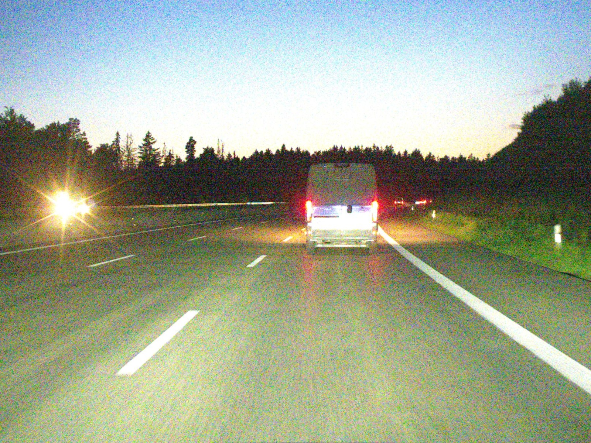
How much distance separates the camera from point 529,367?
1169cm

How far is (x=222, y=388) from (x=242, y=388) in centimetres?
17

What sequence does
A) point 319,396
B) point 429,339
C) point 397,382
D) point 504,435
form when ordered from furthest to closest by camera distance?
point 429,339 > point 397,382 > point 319,396 > point 504,435

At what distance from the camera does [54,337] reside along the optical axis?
45.2 ft

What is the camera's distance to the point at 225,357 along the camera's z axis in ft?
40.1

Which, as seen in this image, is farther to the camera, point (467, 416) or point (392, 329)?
point (392, 329)

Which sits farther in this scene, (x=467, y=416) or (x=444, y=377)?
(x=444, y=377)

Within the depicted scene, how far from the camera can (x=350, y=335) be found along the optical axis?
14147mm

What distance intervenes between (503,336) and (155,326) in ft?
13.3

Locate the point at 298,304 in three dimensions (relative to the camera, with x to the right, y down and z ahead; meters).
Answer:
(0.04, 1.19, 18.30)

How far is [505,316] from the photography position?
16.7 m

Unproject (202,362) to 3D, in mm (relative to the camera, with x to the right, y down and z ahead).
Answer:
(-871, 1306, 11823)

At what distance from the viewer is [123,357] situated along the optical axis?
1204 cm

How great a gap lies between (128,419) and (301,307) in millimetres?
9158

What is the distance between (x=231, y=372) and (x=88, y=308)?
668 cm

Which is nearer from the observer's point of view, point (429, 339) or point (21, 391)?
point (21, 391)

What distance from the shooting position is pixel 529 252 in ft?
113

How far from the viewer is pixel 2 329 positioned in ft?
47.4

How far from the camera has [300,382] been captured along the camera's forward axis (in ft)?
34.7

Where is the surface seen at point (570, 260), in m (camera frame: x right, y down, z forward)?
(6.20, 0.86, 28.47)

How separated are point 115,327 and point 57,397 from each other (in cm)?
533

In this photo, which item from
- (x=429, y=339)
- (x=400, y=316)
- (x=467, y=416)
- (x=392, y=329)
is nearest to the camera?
(x=467, y=416)

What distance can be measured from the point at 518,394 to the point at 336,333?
4521 millimetres
